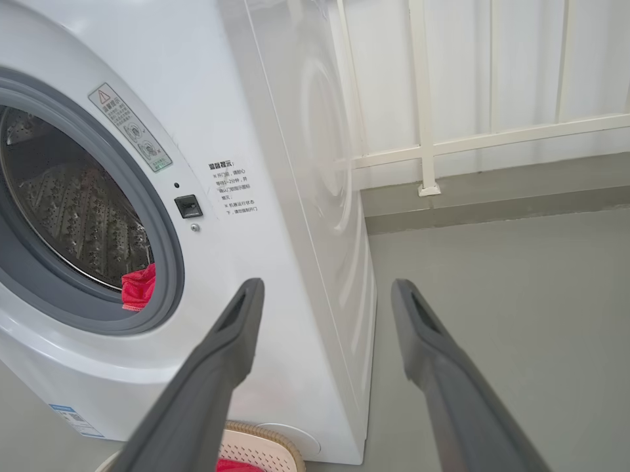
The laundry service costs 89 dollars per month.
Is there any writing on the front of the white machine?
Yes, there is.
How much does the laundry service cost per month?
The laundry service costs 89 dollars per month.
I need to know: is the point at column 433, row 77 over 2000 mm from the camera? Reply YES or NO.
NO
When you look at this photo, can you tell me which of the two, the point at column 25, row 42 or the white railing at column 489, row 139, is positioned farther away from the camera that took it?
the white railing at column 489, row 139
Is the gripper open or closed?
The gripper is open.
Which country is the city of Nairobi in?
Nairobi is in Kenya.
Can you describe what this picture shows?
A gripper is in front of a white front-loading washing machine with red fabric inside its drum, next to a pale railing and a grey floor.
depth from camera for the point at column 261, row 183
260 mm
